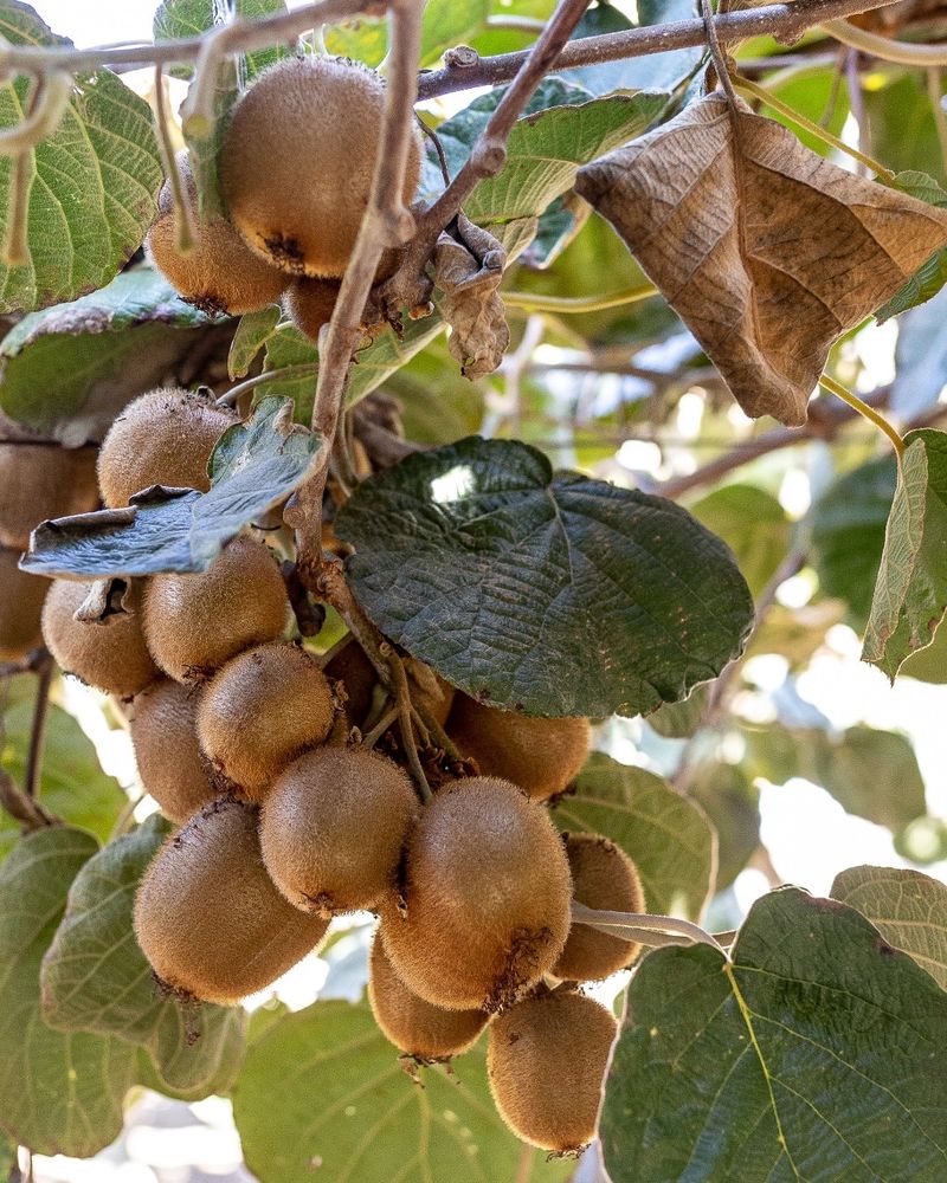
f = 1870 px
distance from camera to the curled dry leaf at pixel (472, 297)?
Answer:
About 488 millimeters.
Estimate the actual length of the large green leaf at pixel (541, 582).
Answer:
About 133 millimeters.
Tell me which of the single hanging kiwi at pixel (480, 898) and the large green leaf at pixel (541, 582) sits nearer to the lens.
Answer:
The single hanging kiwi.
